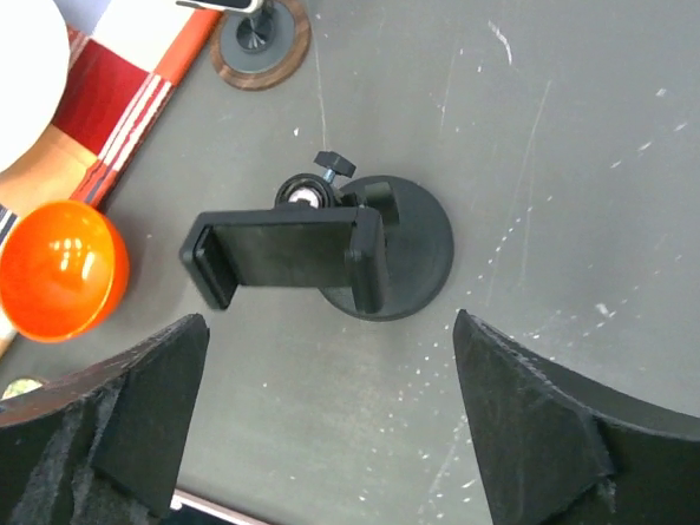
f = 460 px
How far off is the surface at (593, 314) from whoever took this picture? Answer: 32.5 centimetres
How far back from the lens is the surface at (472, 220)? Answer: 35.1 centimetres
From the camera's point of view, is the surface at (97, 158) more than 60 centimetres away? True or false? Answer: False
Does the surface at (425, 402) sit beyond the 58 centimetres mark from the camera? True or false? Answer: False
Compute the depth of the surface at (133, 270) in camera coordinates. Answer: 40.6 centimetres
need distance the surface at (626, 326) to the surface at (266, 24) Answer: 37.1 centimetres
